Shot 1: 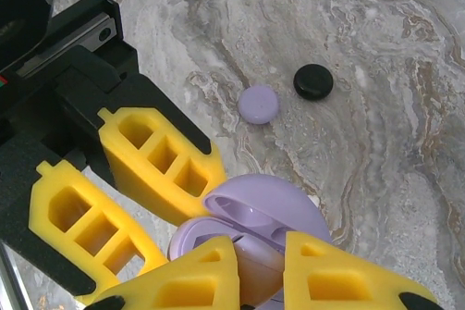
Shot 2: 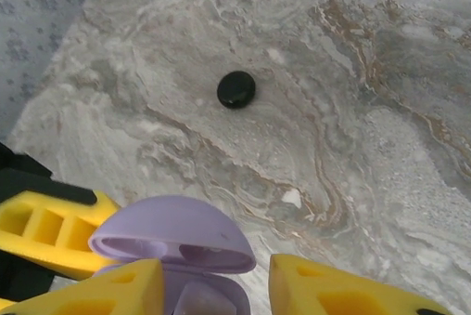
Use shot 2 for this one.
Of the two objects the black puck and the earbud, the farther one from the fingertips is the black puck.
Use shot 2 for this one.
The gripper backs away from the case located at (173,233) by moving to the right.
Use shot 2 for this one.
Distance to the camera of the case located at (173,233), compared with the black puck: closer.
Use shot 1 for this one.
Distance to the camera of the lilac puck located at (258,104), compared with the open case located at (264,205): farther.
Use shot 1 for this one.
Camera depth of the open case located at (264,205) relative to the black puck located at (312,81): closer.
